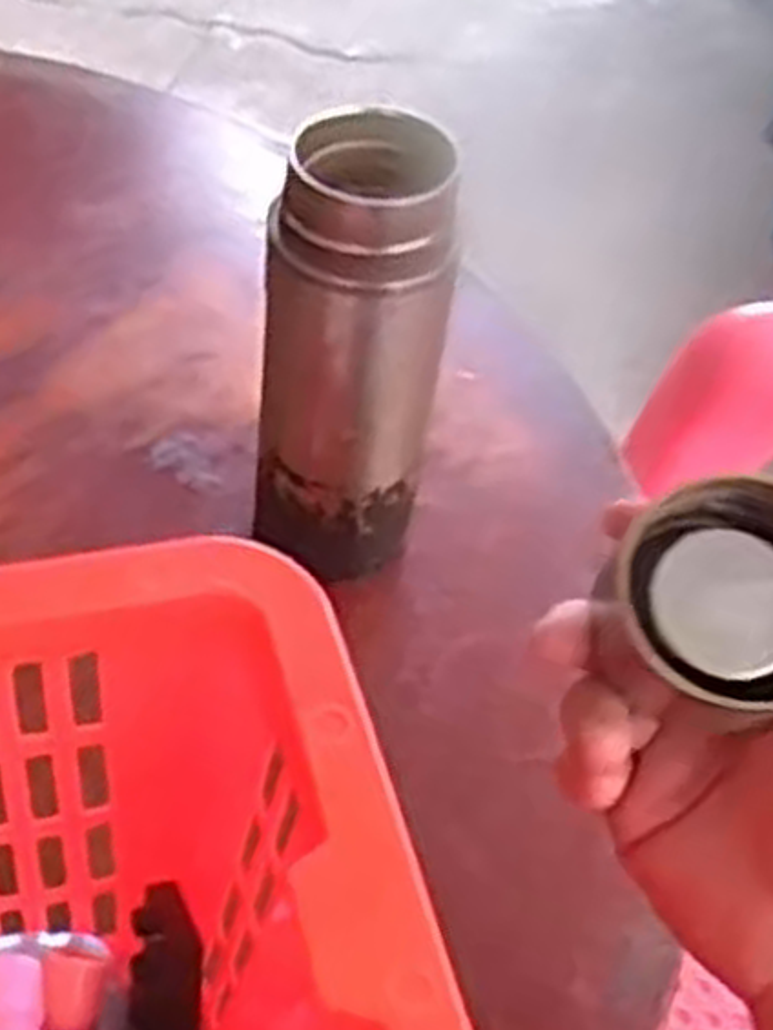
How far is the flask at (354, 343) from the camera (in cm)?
50.8
